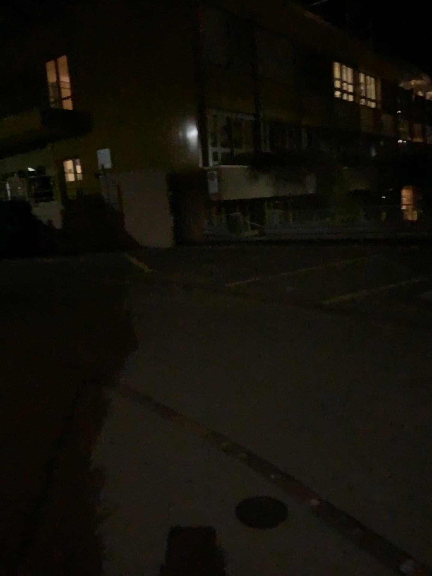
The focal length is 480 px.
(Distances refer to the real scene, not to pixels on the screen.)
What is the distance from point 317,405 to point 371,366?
39.8 inches

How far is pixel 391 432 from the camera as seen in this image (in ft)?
10.5

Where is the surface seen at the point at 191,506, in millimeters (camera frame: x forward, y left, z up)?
(2500, 124, -1169)

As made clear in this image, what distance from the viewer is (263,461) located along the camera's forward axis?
9.57 ft

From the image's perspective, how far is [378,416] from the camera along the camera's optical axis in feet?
11.3

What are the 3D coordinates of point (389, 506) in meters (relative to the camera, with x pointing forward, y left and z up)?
(2.44, -0.88, -1.14)

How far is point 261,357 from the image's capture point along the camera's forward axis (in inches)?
191

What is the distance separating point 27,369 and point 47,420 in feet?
4.37

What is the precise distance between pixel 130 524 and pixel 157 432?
1.01 m

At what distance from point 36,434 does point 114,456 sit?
741mm

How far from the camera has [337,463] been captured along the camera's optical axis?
2.84 m

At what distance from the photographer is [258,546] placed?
7.23ft

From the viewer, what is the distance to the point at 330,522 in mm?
2334

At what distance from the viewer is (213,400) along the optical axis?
388 cm

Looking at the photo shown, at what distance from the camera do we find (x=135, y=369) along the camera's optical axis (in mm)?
4734

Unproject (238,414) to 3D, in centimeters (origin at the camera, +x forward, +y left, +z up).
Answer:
(360, -18, -99)
